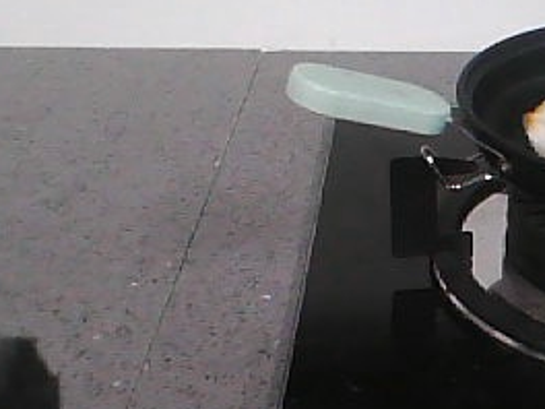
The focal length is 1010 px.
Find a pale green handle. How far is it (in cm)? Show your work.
Location: (339, 93)
Endpoints: (287, 82), (450, 117)
Size in pixels = sqrt((450 - 287)**2 + (117 - 82)**2) = 167 px
Physical size ~ 6.4 cm
Distance from the camera = focal length * physical size / size in pixels = 1010 * 6.4 / 167 = 38.7 cm
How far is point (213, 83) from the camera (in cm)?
66.2
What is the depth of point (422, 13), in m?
0.701
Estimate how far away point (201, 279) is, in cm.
46.7
